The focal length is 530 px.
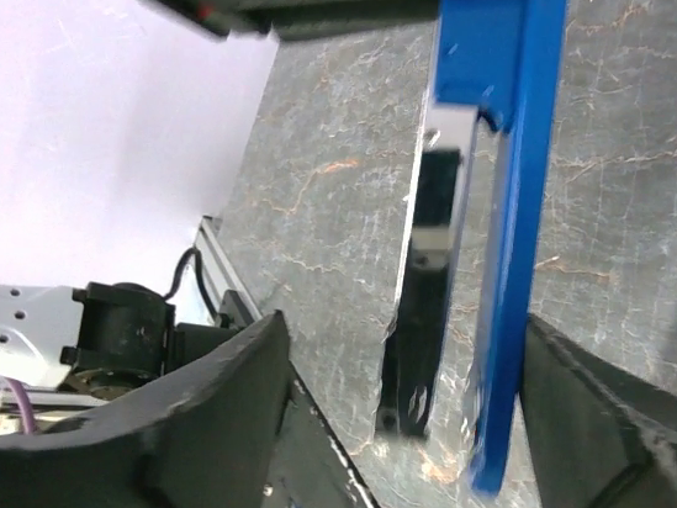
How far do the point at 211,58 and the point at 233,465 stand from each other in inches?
25.96

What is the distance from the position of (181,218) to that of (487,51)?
670 mm

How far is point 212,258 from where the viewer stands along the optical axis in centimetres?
68.4

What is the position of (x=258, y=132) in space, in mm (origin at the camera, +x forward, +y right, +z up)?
(635, -90, 140)

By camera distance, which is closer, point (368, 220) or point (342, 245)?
point (368, 220)

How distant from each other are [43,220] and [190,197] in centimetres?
16.9

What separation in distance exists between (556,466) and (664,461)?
4.5 cm

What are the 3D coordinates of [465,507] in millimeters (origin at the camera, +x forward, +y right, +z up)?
(241, 60, -119)

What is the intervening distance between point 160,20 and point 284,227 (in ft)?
1.054

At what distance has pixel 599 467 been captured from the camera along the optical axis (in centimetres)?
7.5

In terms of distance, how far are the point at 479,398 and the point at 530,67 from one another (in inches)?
3.17

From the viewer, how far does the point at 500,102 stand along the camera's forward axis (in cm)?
12.5

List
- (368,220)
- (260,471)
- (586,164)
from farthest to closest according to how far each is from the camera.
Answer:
1. (368,220)
2. (586,164)
3. (260,471)

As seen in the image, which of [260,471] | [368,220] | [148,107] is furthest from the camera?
[148,107]

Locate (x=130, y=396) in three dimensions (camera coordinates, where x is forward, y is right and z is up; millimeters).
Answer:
(95, -35, -24)

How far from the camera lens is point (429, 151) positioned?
0.132 metres

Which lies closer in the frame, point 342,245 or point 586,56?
point 586,56

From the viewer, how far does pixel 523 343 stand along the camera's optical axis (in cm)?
12.5

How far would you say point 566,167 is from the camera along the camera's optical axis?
230 mm

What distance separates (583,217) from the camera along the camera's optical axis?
21.7 centimetres

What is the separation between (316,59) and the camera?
20.63 inches

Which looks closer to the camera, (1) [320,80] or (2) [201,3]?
(2) [201,3]

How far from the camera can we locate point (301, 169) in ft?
1.641
